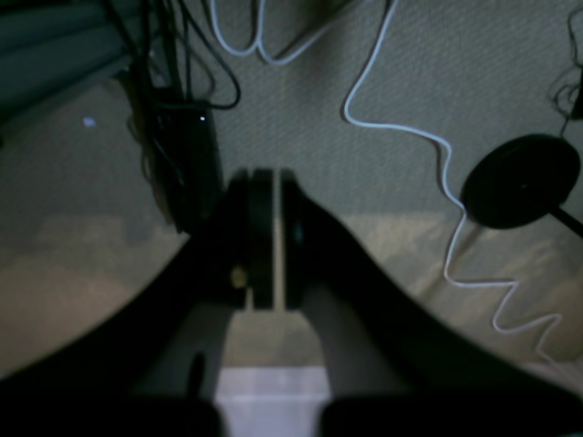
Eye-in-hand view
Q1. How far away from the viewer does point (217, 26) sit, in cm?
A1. 51.3 cm

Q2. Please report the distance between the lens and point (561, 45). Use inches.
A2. 23.0 in

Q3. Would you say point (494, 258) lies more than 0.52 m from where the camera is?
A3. yes

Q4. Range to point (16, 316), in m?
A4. 0.843 m

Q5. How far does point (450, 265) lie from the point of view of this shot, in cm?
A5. 87.3 cm

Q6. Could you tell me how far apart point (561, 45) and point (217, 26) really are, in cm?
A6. 57.9 cm

